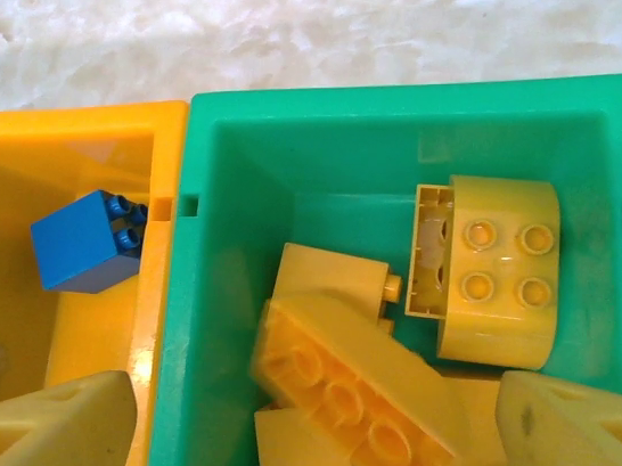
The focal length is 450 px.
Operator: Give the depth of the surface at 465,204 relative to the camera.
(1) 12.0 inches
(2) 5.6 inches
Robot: 2
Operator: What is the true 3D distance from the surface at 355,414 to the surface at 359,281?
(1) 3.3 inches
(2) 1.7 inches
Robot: 2
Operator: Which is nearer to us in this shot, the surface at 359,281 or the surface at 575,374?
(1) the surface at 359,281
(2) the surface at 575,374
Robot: 2
